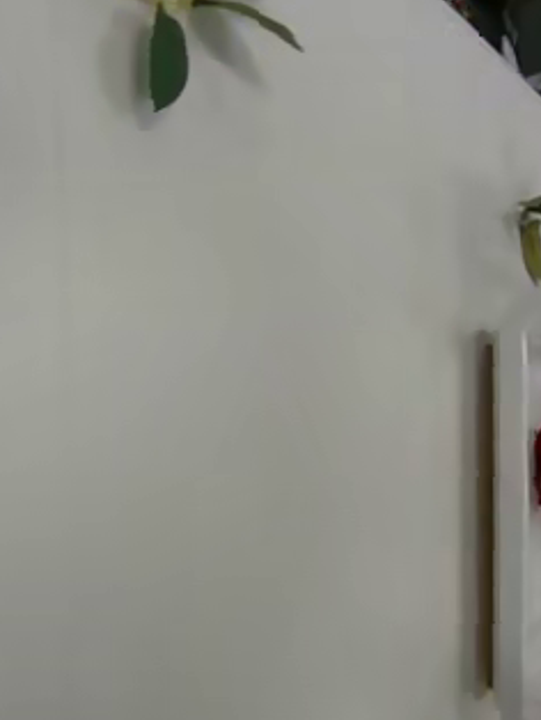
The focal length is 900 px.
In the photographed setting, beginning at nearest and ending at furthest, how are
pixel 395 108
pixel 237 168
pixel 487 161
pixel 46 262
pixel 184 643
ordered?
pixel 46 262
pixel 184 643
pixel 237 168
pixel 395 108
pixel 487 161

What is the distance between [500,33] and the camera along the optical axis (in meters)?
2.680

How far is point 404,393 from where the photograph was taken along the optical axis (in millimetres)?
618

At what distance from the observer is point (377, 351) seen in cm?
58.4

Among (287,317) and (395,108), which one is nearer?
(287,317)

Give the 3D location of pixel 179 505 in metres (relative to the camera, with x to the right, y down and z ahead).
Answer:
(-0.041, 0.066, 0.399)

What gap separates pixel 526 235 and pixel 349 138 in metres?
0.348

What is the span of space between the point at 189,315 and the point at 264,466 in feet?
0.311

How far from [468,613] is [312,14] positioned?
0.455m

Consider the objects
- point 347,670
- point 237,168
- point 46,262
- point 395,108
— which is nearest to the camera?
point 46,262

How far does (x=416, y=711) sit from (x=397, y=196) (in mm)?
355

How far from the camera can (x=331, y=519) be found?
520 mm

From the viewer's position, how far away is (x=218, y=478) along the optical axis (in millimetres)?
427

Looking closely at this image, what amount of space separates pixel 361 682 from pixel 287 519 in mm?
142

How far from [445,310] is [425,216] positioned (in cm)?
7.4

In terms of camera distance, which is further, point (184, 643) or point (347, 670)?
point (347, 670)

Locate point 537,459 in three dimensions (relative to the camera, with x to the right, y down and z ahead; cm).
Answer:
(24.2, 9.2, 82.8)

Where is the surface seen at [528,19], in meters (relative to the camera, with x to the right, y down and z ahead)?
(0.926, -1.218, 3.478)

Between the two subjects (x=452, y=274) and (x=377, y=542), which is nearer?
(x=377, y=542)

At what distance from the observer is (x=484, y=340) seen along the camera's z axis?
760mm

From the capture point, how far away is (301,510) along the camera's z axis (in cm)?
49.2

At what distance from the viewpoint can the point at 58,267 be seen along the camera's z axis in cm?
34.6

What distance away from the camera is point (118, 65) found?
1.258 feet
